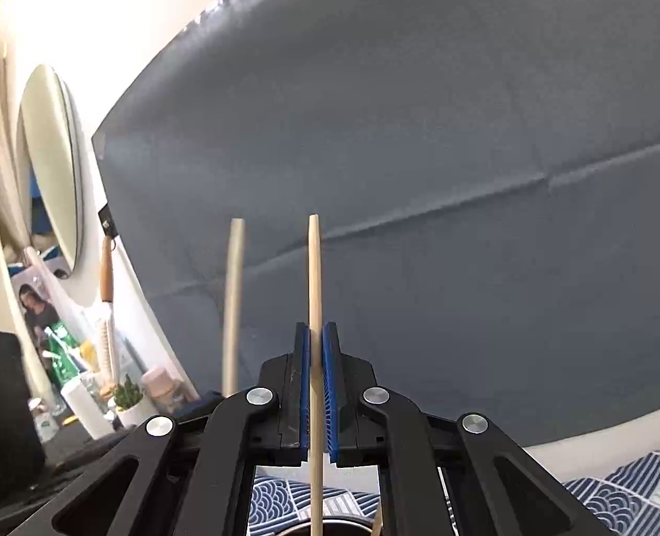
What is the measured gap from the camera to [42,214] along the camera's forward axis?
883 mm

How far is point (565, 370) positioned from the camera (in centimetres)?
24.7

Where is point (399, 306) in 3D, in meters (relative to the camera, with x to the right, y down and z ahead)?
(0.066, 0.037, 0.299)

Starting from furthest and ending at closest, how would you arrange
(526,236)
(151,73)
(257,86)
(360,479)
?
1. (360,479)
2. (151,73)
3. (257,86)
4. (526,236)

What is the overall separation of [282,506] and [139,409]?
12.22 inches

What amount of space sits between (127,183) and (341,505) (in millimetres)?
555

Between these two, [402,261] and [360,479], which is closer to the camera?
[402,261]

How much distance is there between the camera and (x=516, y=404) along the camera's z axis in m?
0.283

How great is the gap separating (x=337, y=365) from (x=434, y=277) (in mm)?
201

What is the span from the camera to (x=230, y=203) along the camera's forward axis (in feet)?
1.113

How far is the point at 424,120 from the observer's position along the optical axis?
0.230 m

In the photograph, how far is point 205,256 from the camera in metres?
0.386

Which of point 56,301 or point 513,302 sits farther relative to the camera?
point 56,301

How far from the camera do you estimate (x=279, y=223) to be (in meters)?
0.321

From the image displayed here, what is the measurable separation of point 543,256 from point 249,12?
361mm

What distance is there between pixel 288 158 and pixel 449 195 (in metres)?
0.151

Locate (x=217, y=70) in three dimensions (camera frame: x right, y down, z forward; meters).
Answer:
(-0.119, -0.213, 0.285)

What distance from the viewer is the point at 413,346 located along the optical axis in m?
0.309

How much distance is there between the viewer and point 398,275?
28.7 cm

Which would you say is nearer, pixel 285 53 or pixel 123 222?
pixel 285 53

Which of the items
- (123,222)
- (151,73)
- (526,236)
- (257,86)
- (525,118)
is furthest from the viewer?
(123,222)

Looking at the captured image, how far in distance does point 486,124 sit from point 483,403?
0.904ft

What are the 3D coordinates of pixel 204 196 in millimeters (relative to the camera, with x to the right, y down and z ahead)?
(-147, -84, 352)
